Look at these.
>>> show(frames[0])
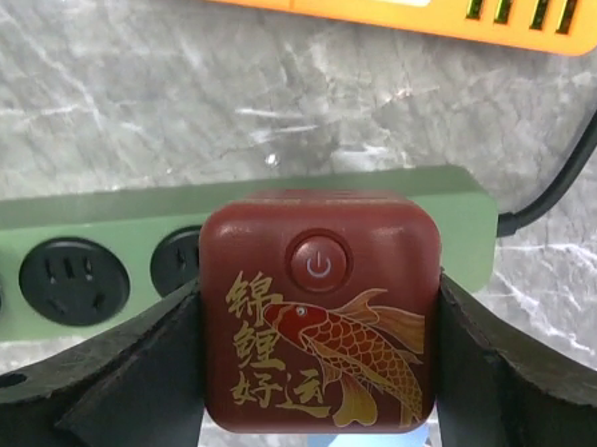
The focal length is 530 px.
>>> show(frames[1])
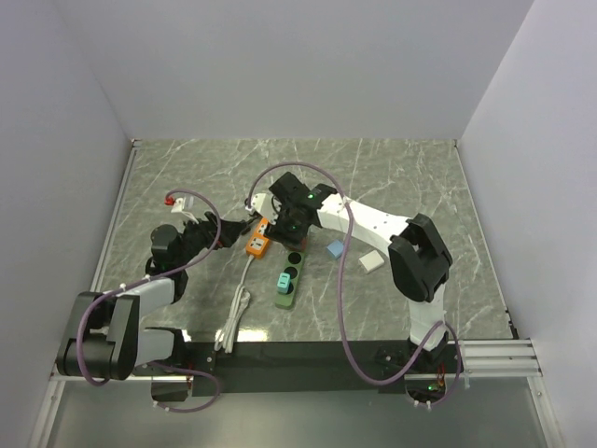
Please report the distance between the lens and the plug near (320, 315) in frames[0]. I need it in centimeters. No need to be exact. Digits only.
12

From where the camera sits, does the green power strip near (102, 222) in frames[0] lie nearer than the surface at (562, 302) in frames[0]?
yep

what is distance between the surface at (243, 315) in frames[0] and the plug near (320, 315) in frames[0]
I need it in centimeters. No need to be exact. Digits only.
2

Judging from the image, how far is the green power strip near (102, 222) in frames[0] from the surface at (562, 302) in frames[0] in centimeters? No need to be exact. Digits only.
21

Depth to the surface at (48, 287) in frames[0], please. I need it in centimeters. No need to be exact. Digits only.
19

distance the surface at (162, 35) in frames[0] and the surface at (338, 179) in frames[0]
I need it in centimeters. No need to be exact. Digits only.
8

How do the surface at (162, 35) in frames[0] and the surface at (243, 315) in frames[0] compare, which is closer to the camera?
surface at (243, 315) in frames[0]

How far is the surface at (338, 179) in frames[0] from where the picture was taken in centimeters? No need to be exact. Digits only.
21

